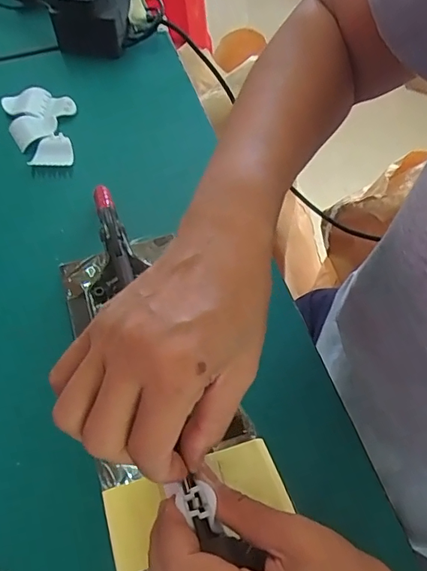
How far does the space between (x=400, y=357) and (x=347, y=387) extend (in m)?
0.13

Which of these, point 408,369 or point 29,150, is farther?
point 29,150

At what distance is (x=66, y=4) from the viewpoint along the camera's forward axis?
19.90 inches

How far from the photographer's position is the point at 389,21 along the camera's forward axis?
0.29 metres

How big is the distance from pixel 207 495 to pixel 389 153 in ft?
2.16

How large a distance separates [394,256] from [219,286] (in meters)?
0.10

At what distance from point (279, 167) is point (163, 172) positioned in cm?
23.4

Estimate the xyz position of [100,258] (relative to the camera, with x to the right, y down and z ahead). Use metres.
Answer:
(-0.091, -0.020, 0.383)

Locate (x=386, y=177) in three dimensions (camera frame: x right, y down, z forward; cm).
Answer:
(18.9, -11.6, 54.0)

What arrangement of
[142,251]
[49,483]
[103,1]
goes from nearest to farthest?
[49,483] < [142,251] < [103,1]

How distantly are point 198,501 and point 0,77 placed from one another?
19.25 inches

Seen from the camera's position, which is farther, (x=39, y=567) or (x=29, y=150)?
(x=29, y=150)

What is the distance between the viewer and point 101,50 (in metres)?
0.53

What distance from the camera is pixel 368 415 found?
1.191 ft

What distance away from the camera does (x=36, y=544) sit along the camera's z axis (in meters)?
0.28

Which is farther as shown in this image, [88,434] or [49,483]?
[49,483]

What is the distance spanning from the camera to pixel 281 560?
22.1 centimetres

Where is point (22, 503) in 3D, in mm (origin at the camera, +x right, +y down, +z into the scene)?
(-122, 139, 291)

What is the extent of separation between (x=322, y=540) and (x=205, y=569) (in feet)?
0.21

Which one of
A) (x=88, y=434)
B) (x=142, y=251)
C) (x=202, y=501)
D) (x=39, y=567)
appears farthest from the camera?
(x=142, y=251)

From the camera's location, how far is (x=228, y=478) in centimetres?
28.8

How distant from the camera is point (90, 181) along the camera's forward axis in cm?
45.4

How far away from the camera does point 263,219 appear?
24.8 cm
